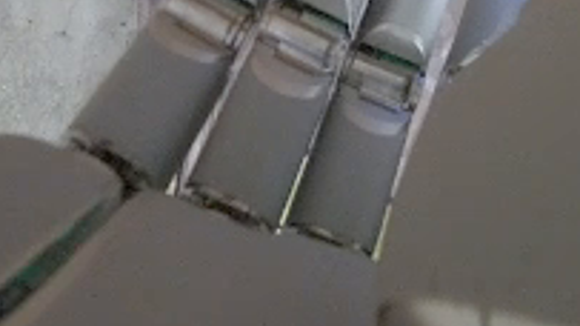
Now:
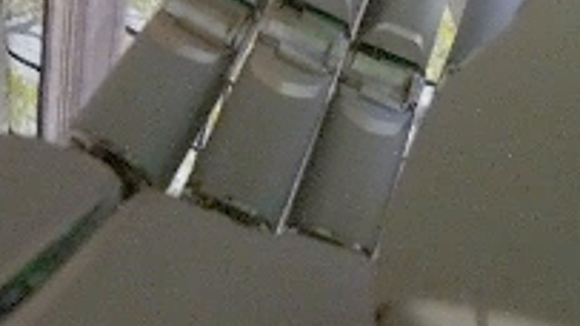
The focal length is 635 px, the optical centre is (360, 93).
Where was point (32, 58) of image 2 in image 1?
hidden
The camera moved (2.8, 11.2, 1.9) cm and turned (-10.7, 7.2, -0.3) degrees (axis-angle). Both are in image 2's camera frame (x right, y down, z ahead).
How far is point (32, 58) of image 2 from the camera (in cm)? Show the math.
Same point in image 1: hidden, so can't triangulate
Estimated depth ≈ 61.5 cm
